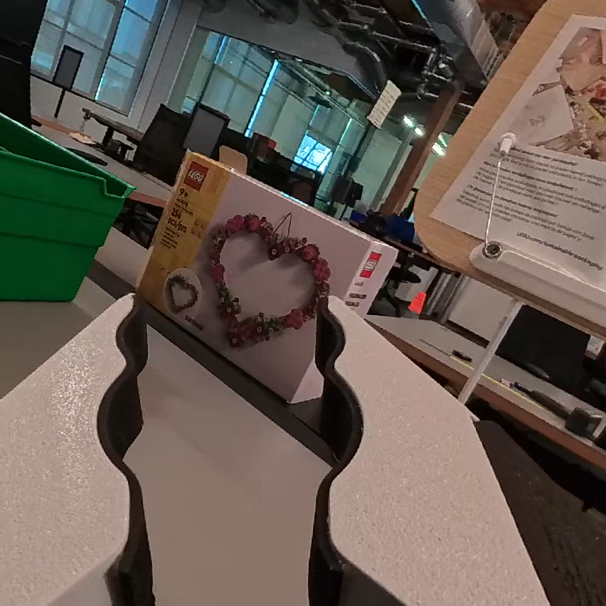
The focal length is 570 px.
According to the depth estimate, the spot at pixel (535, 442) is 161 centimetres from the camera.
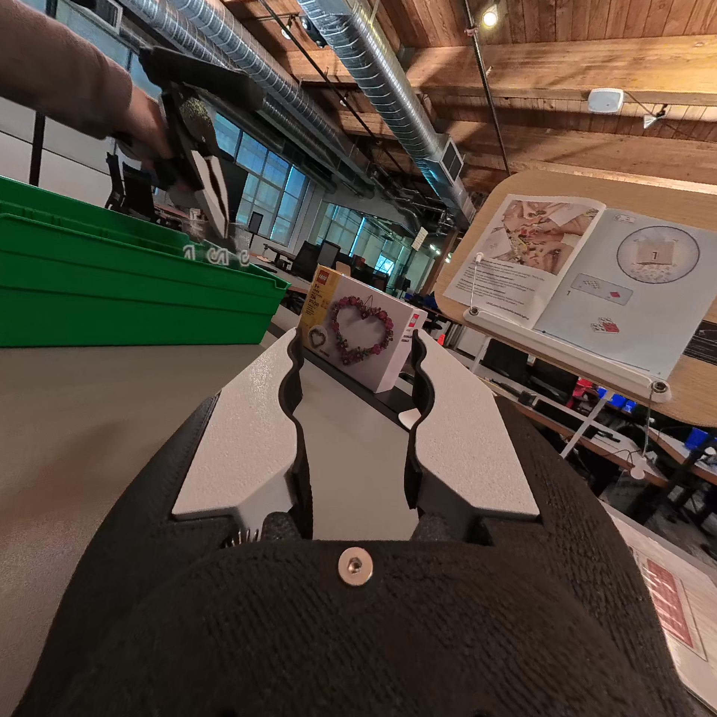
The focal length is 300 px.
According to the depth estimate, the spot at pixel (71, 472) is 16 centimetres from the camera.
